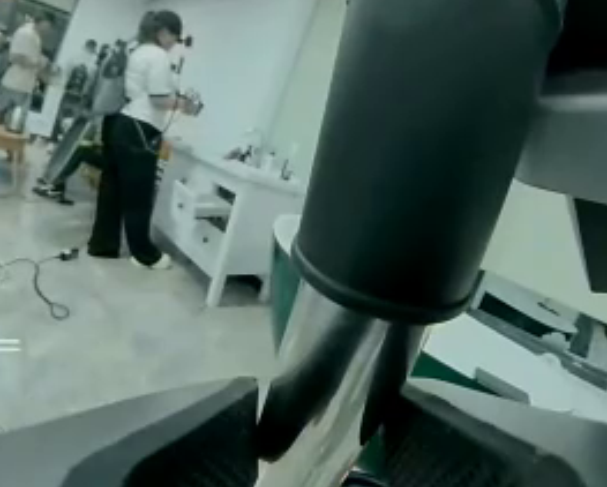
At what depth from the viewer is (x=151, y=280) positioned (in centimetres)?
194.6

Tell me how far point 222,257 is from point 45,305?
2.936ft

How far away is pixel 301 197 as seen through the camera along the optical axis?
2091mm

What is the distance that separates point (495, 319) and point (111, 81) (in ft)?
8.422

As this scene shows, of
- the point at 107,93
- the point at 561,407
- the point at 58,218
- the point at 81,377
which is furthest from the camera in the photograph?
the point at 58,218

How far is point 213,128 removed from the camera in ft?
9.390

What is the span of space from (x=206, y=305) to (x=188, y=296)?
0.400 ft

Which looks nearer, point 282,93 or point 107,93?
point 107,93

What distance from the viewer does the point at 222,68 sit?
2.872 m

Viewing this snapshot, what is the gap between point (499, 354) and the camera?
1126mm

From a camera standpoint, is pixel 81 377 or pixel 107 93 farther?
pixel 107 93

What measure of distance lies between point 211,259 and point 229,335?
46.0 cm

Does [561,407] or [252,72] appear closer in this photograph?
[561,407]

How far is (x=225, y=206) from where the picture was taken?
6.054 ft

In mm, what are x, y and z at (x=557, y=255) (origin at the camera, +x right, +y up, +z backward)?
(1135, -72, -1358)

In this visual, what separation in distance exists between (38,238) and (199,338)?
1.219 metres

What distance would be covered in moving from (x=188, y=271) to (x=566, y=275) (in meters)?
2.121

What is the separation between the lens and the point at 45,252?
1721mm

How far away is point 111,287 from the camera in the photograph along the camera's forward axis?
1.708 m

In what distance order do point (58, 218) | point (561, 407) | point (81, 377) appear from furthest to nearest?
point (58, 218)
point (81, 377)
point (561, 407)

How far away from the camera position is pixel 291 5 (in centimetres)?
237.7

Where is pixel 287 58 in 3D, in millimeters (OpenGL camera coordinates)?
(-133, 1416, -2454)

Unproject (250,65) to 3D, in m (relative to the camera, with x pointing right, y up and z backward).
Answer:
(-0.446, 1.450, -2.621)
